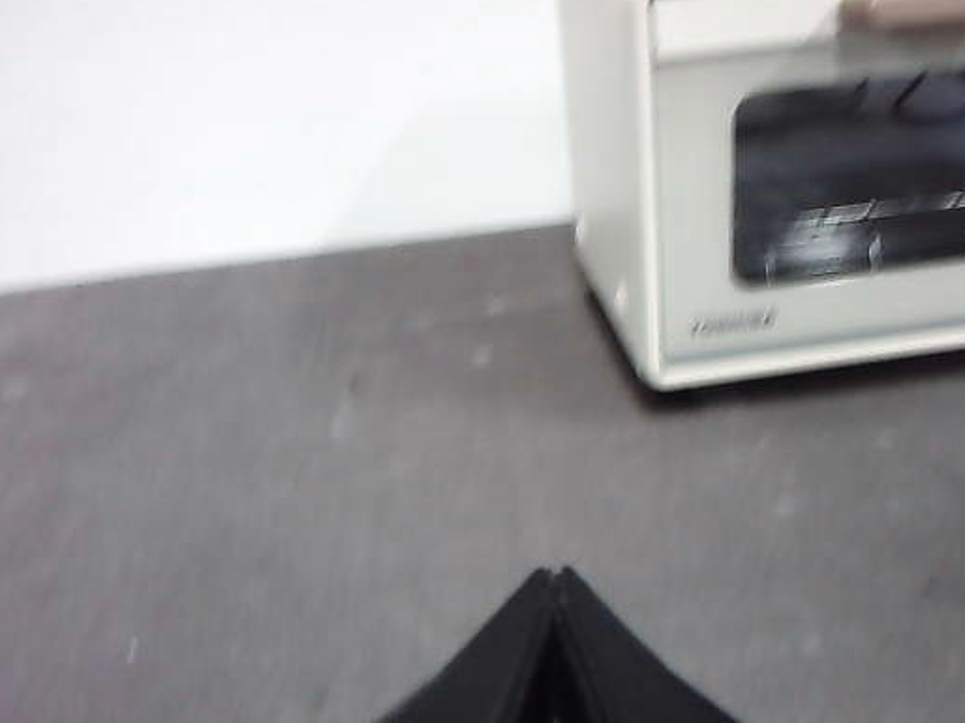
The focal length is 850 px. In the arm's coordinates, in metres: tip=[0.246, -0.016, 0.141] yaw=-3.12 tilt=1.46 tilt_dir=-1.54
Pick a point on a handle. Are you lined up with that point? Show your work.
Handle: at (911, 10)
Spot straight below the gripper: below the image
Gap right in the image ≈ 0.139 m
Gap up in the image ≈ 0.255 m
Image right, in the arm's axes = (cos(yaw), sin(yaw)) = (cos(-3.12), sin(-3.12)) = (-1.000, -0.022)
Image up, in the arm's axes = (-sin(yaw), cos(yaw)) = (0.022, -1.000)
Move = gap right · image right + gap up · image up = 0.139 · (-1.000, -0.022) + 0.255 · (0.022, -1.000) = (-0.133, -0.258) m
New position = tip + move = (0.246, -0.016) + (-0.133, -0.258) = (0.113, -0.274) m
Length of the move = √((-0.133)² + (-0.258)²) = 0.290 m
Lined up (within 0.02 m)? 0.290 ≥ 0.02, so no
